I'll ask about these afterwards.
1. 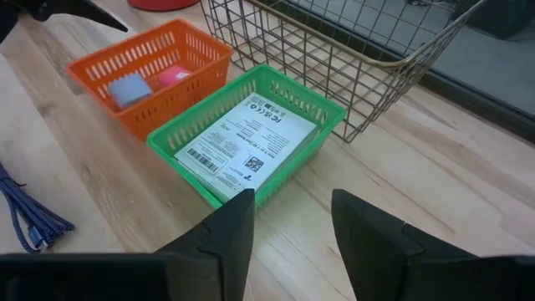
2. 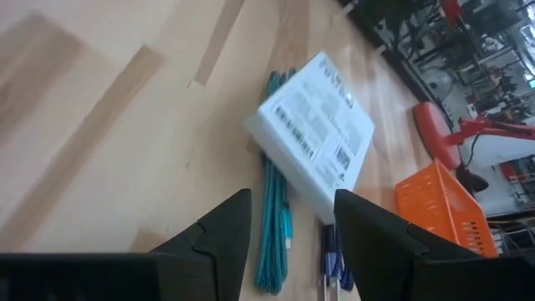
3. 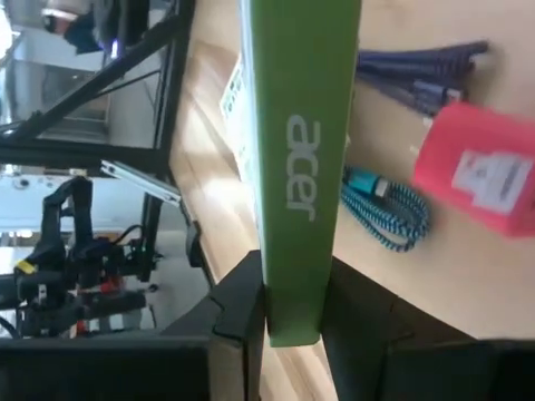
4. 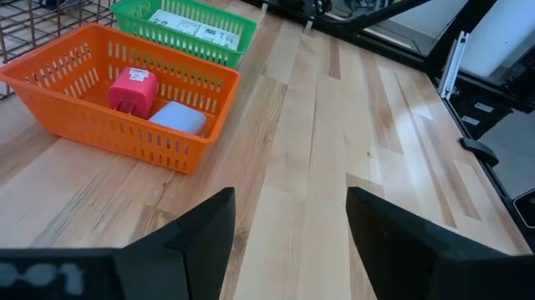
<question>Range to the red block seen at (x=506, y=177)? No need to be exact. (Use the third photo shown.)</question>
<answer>4 inches.</answer>
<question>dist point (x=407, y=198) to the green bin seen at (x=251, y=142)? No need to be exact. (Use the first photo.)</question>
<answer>6 inches.</answer>
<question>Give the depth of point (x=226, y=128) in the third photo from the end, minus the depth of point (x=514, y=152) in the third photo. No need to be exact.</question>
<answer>3 inches.</answer>
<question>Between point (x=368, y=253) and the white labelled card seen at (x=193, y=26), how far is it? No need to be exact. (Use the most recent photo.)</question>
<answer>14 inches.</answer>
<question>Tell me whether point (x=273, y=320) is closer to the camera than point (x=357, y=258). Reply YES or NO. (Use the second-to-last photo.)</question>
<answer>YES.</answer>
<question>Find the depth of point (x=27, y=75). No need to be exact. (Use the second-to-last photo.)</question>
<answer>154 inches.</answer>
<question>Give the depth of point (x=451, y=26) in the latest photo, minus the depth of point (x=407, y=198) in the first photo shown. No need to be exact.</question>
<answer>12 inches.</answer>
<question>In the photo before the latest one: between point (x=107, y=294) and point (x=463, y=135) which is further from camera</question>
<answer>Point (x=107, y=294).</answer>
